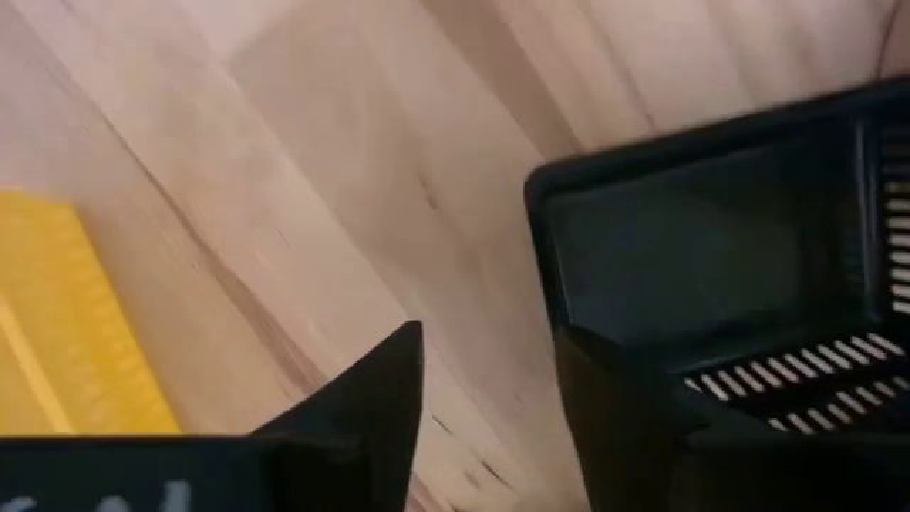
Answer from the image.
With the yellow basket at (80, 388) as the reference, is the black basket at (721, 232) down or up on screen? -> Up
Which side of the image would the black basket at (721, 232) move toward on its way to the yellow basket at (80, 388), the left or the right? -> Left
